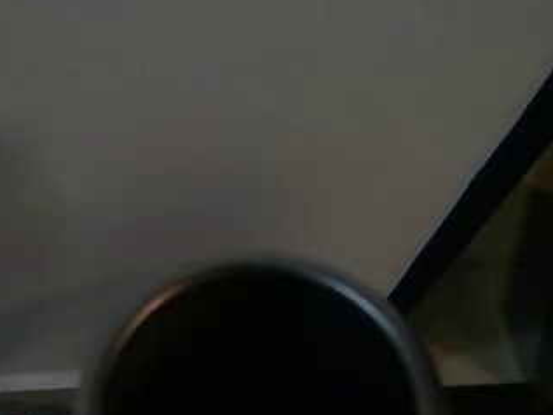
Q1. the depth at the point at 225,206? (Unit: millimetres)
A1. 454

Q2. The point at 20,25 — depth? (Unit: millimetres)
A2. 300

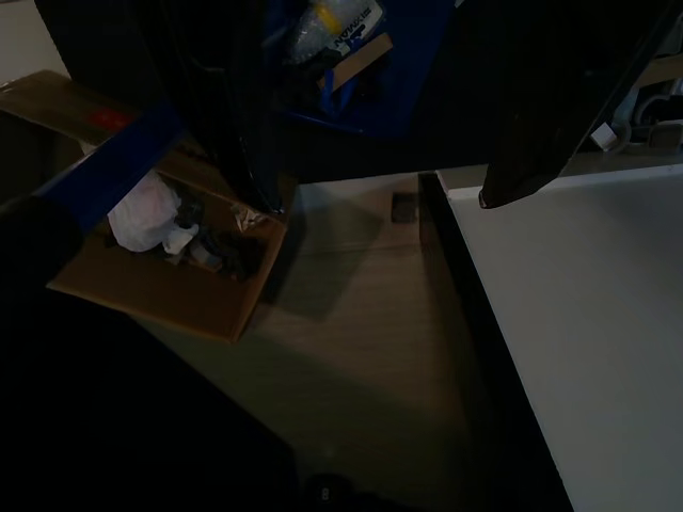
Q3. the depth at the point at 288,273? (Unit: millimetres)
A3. 871

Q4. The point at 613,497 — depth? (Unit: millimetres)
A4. 312

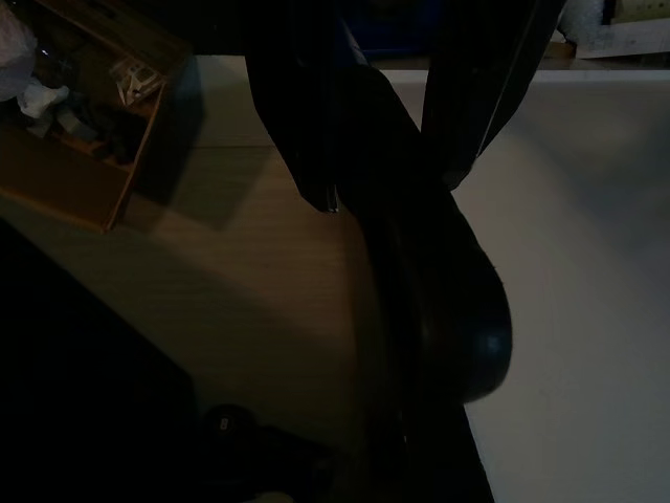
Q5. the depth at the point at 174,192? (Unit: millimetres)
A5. 786

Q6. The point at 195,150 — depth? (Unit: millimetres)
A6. 740

